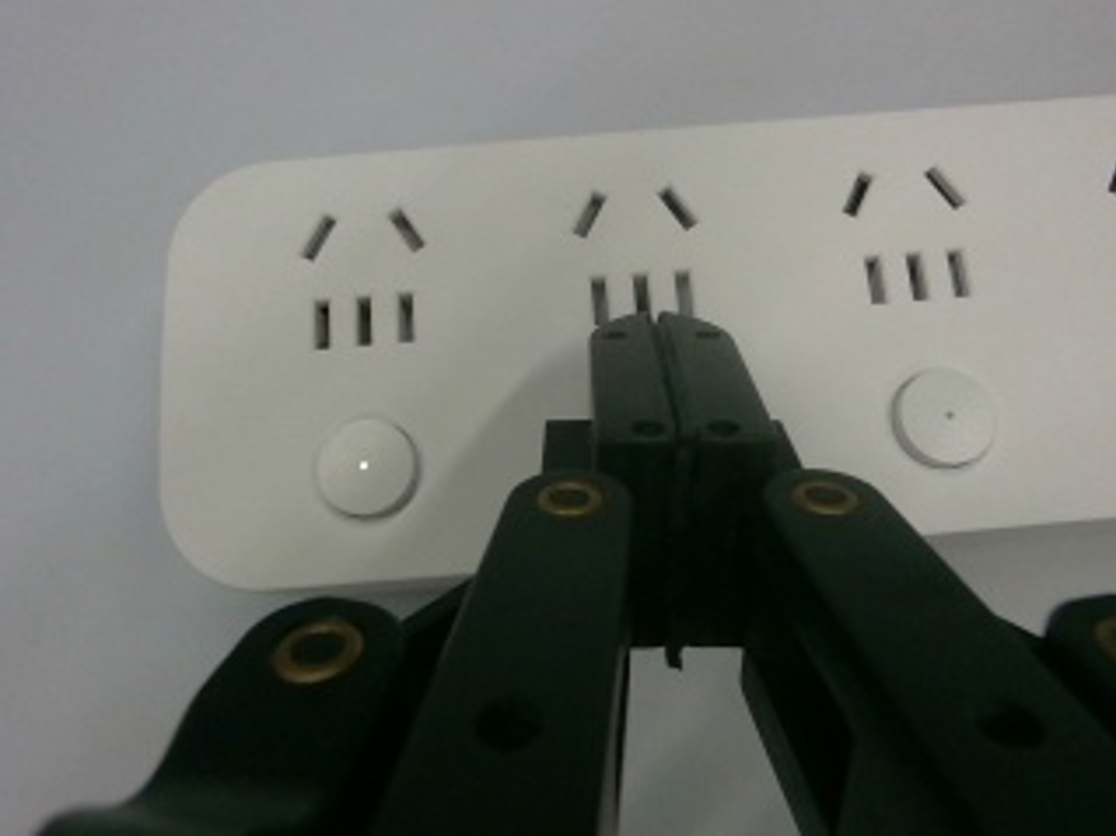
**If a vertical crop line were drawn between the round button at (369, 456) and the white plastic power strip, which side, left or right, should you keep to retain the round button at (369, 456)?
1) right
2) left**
2

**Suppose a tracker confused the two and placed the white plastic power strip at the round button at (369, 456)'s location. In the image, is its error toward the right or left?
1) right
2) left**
2

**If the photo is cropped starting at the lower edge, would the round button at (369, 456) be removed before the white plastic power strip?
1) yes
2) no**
1

